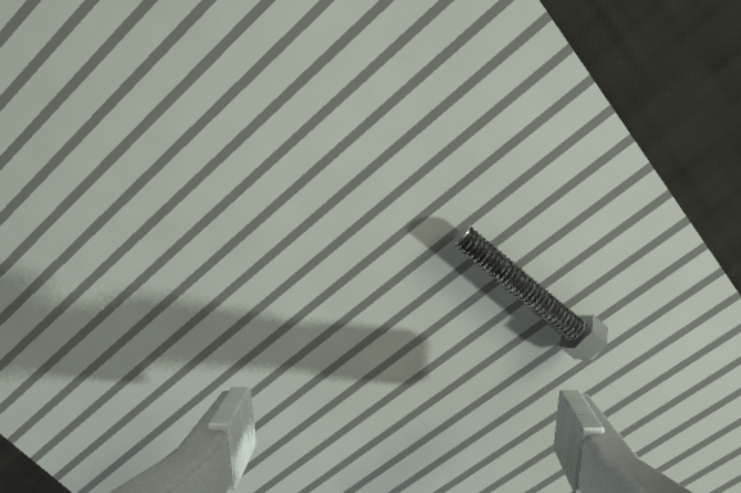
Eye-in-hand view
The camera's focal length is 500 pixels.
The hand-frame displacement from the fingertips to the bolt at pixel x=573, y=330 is 51 mm to the right, 19 mm up and 18 mm forward.
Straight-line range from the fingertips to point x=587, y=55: 114 mm.
